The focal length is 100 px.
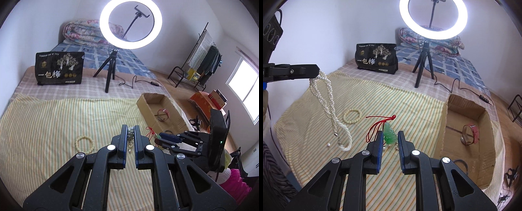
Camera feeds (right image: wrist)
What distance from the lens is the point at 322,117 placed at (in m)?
0.28

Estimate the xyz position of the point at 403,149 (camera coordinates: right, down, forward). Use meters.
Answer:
(0.011, 0.035, 0.081)

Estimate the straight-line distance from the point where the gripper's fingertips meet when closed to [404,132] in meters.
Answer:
0.13

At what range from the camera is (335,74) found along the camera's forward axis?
18.26 inches

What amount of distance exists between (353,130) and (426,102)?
0.25 metres

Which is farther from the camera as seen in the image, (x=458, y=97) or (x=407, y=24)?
(x=407, y=24)

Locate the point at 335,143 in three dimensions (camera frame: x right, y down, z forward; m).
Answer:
(-0.146, 0.095, 0.226)

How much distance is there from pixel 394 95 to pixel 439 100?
0.551ft

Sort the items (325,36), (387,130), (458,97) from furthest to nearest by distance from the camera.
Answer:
(325,36)
(458,97)
(387,130)

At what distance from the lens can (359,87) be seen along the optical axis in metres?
0.39

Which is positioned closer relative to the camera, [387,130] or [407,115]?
[387,130]

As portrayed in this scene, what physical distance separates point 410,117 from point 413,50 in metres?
0.90

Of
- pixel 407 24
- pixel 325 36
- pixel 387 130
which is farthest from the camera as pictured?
pixel 325 36

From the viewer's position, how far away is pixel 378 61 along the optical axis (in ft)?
1.49

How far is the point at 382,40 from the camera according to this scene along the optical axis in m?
0.79

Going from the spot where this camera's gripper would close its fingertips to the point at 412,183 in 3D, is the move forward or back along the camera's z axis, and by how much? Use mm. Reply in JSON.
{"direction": "forward", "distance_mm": 33}

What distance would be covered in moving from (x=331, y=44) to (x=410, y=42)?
33.63 inches

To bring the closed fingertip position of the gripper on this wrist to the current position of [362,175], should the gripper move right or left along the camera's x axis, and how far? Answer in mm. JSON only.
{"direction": "left", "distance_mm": 20}

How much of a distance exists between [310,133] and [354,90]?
234 millimetres

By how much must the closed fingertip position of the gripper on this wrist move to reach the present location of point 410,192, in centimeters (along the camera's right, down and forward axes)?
(4.0, 13.8, 2.0)

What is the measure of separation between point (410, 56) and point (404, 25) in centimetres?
76.4

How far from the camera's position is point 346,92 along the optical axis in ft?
1.21

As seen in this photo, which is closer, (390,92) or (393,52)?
(390,92)

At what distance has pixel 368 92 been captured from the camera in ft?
1.19

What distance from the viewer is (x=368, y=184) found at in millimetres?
161

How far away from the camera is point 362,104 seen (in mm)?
324

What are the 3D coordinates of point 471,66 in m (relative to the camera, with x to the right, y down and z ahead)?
(0.967, -0.495, 0.812)
